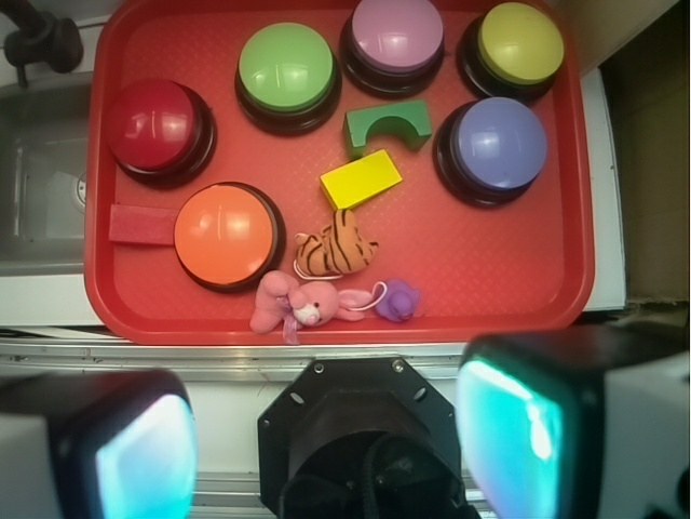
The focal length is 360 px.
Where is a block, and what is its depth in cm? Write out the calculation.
Location: (361, 178)
Opposite edges: (351, 162), (369, 198)
Apparent size = √((369 − 351)² + (198 − 162)²) = 40 px
Actual size ≈ 3.1 cm
Depth = focal length × actual size / apparent size = 360 × 3.1 / 40 = 27.9 cm
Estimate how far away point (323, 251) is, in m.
0.26
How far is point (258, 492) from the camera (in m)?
0.28
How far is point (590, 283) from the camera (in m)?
0.28
